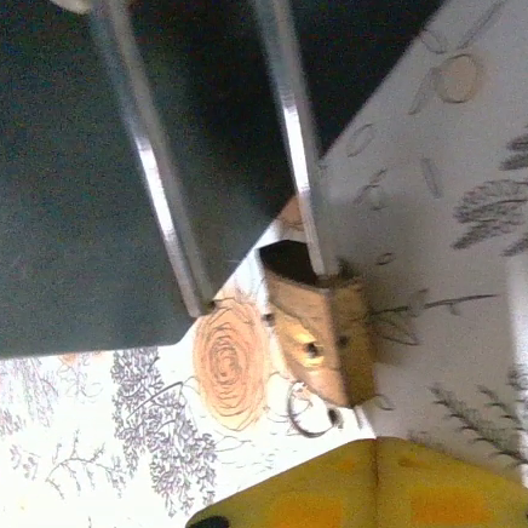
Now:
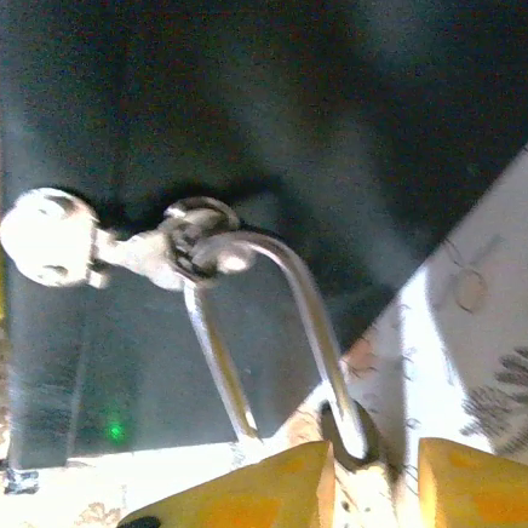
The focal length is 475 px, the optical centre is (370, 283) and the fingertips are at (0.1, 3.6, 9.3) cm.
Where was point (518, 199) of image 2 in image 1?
out of view
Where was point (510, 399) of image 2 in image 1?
[523, 185]
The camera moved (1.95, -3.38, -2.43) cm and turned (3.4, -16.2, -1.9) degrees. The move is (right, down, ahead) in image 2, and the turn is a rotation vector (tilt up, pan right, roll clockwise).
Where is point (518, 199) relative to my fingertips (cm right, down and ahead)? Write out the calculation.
In image 1: out of view, so can't triangulate
Estimated depth ≈ 9.6 cm
Right of the camera = (x - centre x) * depth / focal length = (518 - 370) * 9.6 / 475 = 3.0 cm
Down from the camera = (y - centre y) * depth / focal length = (199 - 283) * 9.6 / 475 = -1.7 cm
Offset = (right, down, depth) - fingertips = (3.0, -1.7, 9.6) - (0.1, 3.6, 9.3) = (2.9, -5.3, 0.3) cm
If I closed now, would that point be between the fingertips? no
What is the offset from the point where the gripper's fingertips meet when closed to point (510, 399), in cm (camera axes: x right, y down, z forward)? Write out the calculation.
In image 1: (523, 185)
Lens distortion: small
With the camera's turn undone = (523, 185) rotated by (-3.4, 16.2, 1.9) degrees = (692, 210)
Disparity in y = 210 - 399 = -189 px
Pixels from centre = 210 - 283 = -73 px
Depth = (focal length * move down - pixels from centre * move ahead) / disparity = (475 * (-3.38) - (-73) * (-2.43)) / (-189) = (-1605.5 - 177.39) / (-189) = -1782.89 / (-189) = 9.4 cm
Right of the camera = (x - centre x) * depth / focal length = (510 - 370) * 9.4 / 475 = 2.8 cm
Down from the camera = (y - centre y) * depth / focal length = (399 - 283) * 9.4 / 475 = 2.3 cm
Offset = (right, down, depth) - fingertips = (2.8, 2.3, 9.4) - (0.1, 3.6, 9.3) = (2.7, -1.3, 0.1) cm
If I closed now, would that point be between the fingertips? maybe
